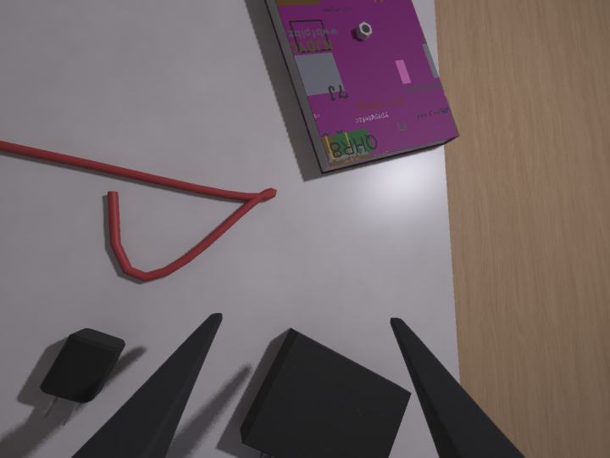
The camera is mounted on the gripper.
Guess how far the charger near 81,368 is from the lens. ~17.9 centimeters
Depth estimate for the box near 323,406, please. ~22.4 centimeters
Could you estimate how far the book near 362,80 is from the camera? ~27.9 centimeters
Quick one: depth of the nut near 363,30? ~28.8 centimeters
